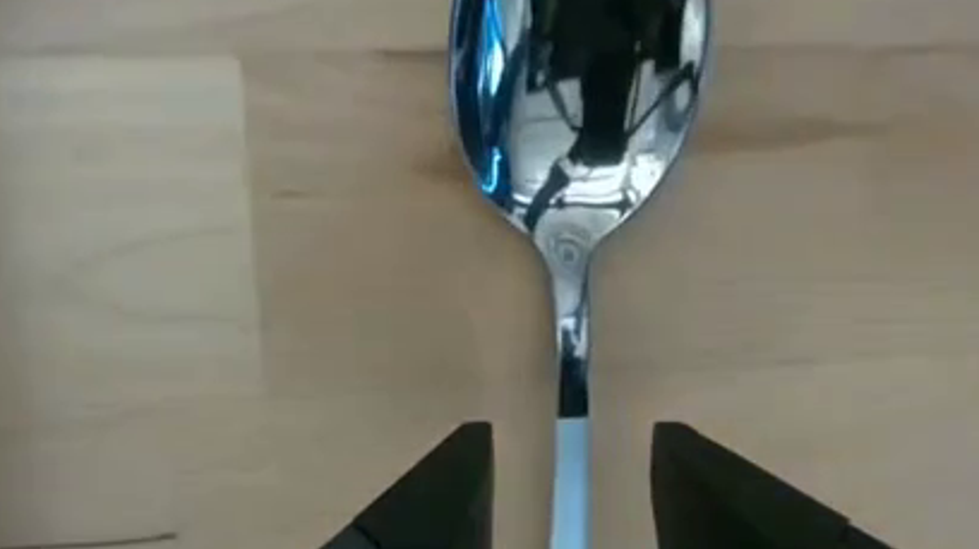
Ignoring sideways offset, the spoon is ahead of the fingertips along the gripper's pointing direction by 1.2 cm.
The up/down offset of the spoon from the tool axis, in the gripper frame, is 5.3 cm up.
